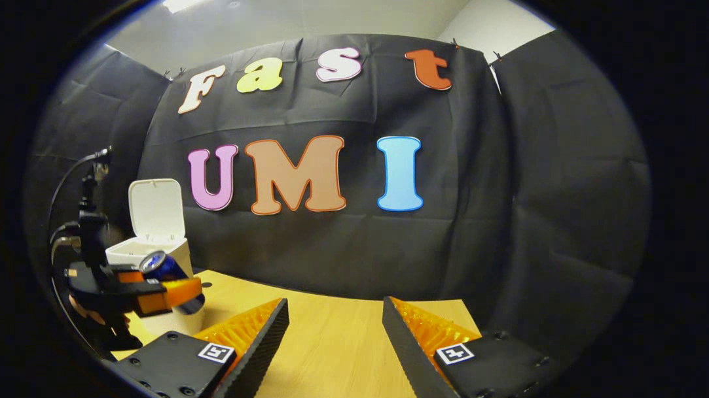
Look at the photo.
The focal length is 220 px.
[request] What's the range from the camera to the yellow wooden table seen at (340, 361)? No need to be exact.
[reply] 35 centimetres
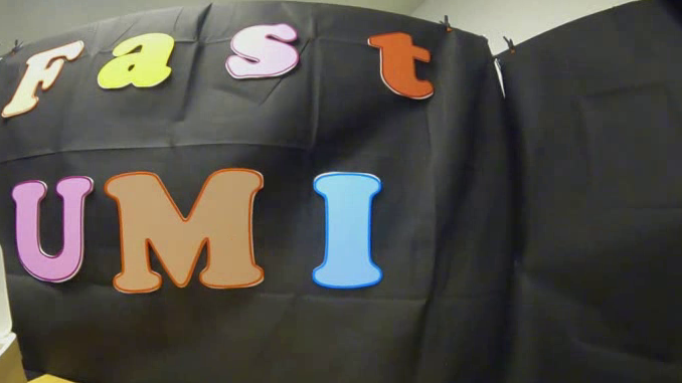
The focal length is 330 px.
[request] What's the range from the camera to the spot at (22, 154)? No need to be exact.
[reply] 61 centimetres
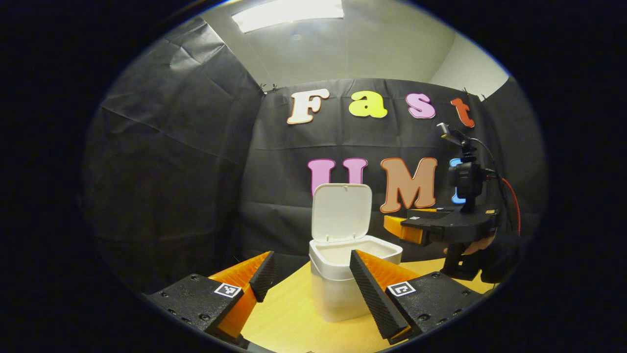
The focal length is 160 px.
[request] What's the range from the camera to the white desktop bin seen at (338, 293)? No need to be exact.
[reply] 26 centimetres
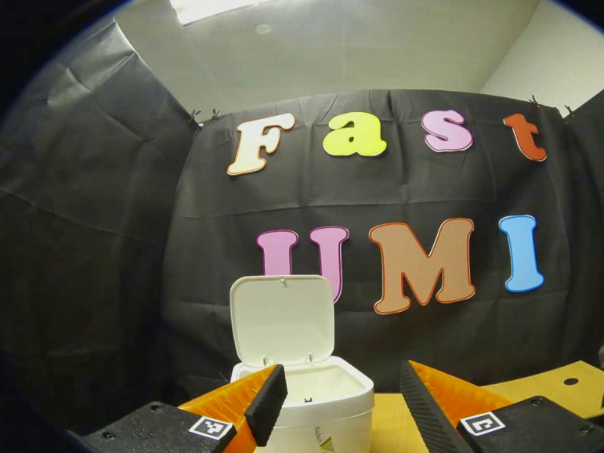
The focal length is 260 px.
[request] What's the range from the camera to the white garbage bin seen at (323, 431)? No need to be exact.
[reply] 24 centimetres
